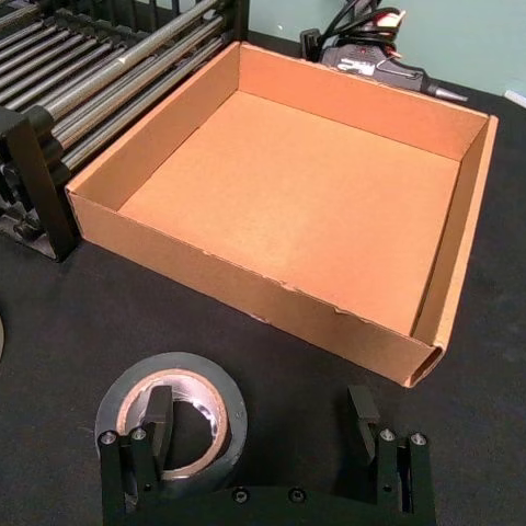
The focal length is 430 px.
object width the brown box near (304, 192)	20 centimeters.
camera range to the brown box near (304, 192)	29 centimeters.
